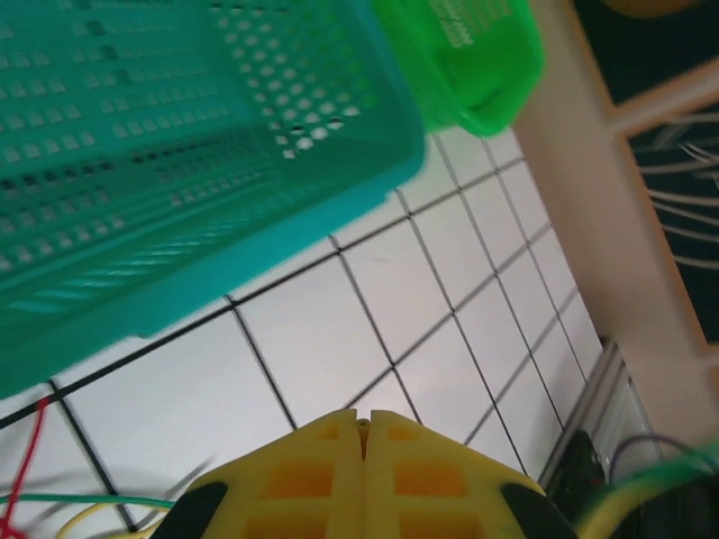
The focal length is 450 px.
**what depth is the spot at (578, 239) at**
approx. 0.661 m

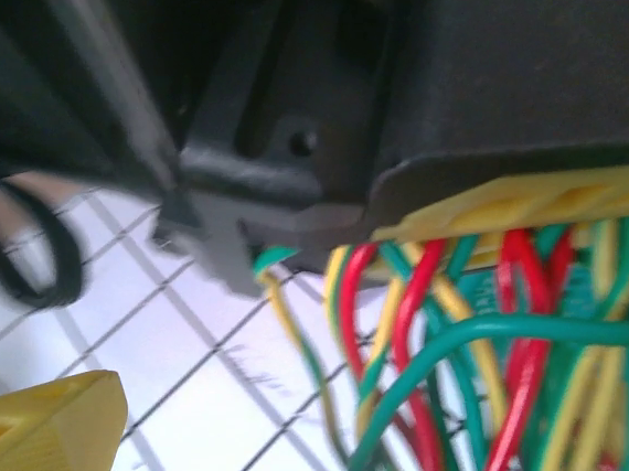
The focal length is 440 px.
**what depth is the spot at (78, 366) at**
approx. 0.433 m

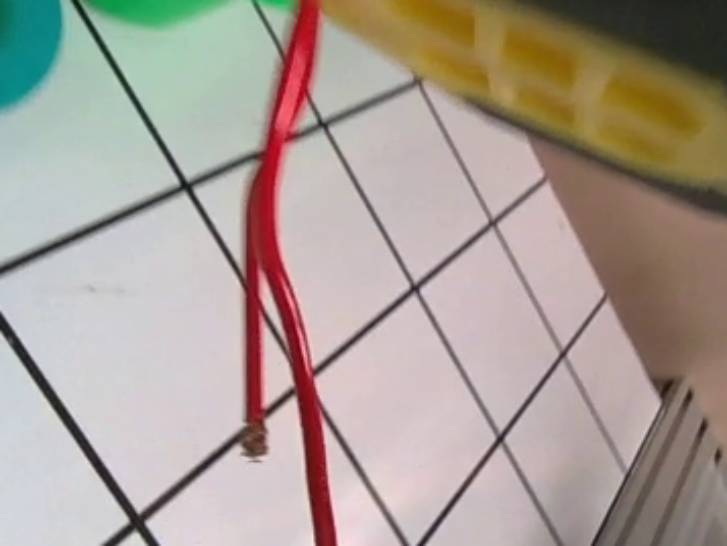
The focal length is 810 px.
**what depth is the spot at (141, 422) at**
approx. 0.311 m

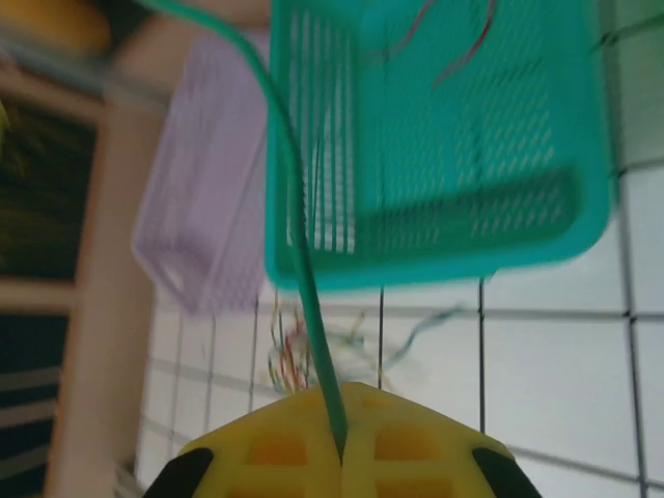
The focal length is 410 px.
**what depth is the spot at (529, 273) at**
approx. 0.311 m

